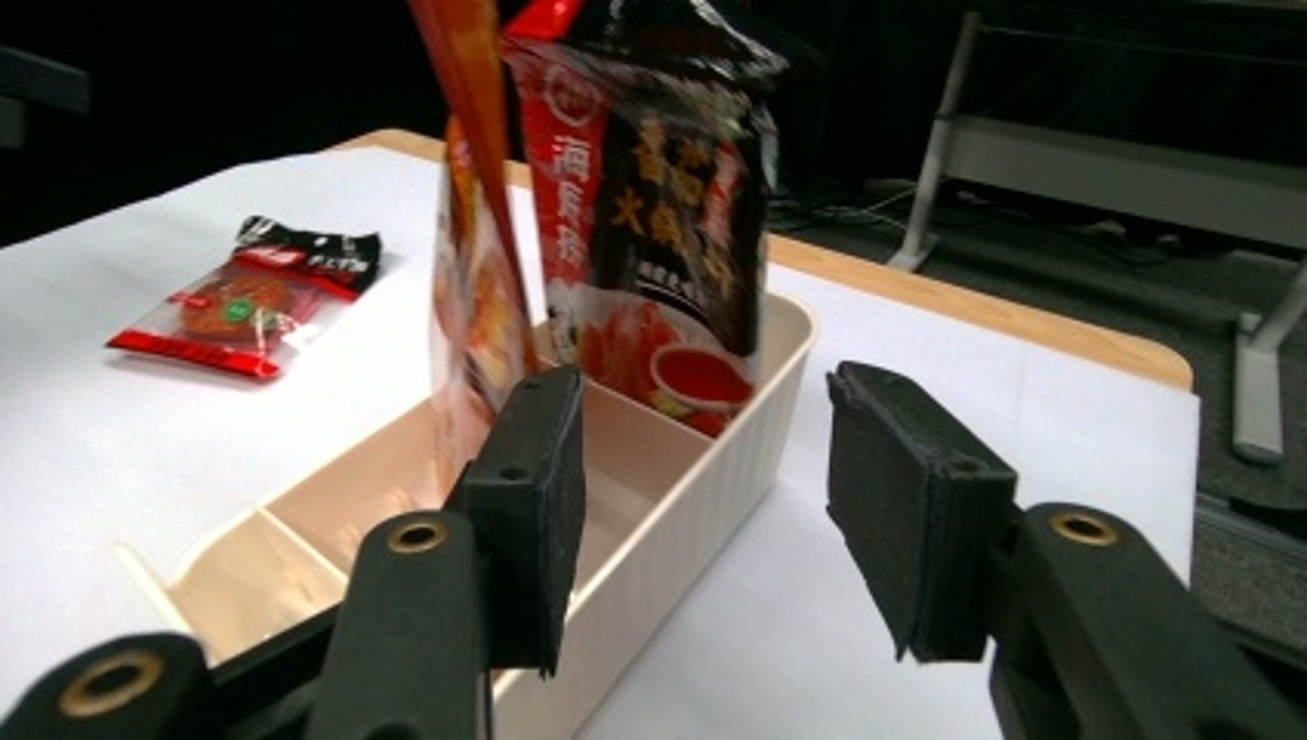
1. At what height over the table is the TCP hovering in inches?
Approximately 6.8 inches
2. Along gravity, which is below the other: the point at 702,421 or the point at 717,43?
The point at 702,421
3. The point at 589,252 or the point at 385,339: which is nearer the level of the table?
The point at 385,339
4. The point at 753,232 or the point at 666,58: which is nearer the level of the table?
The point at 753,232
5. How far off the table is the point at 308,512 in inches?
Approximately 1.5 inches
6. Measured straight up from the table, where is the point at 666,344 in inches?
Approximately 3.5 inches
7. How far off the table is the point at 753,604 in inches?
Approximately 0.0 inches
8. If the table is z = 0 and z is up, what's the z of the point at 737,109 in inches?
Approximately 7.5 inches
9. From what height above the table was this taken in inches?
Approximately 9.8 inches
